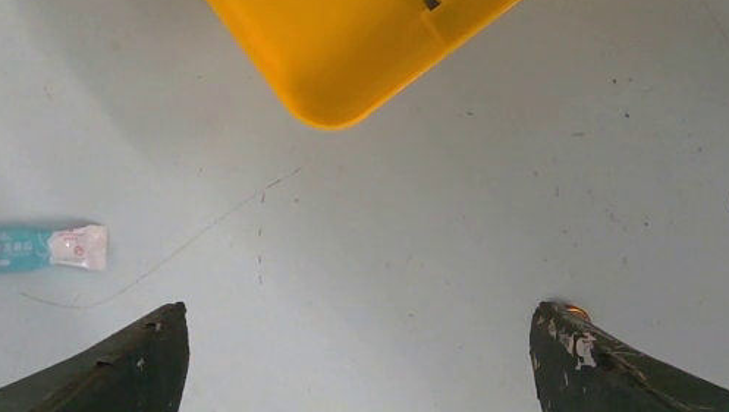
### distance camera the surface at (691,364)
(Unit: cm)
39.9 centimeters, roughly.

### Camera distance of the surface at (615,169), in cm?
Roughly 39.2 centimeters from the viewpoint.

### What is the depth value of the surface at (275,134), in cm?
The surface at (275,134) sits about 35.9 centimeters away.

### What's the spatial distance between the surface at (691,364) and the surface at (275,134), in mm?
About 299 millimeters.

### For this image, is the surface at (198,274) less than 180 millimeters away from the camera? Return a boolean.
False

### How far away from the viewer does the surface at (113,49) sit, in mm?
The depth is 345 millimeters.

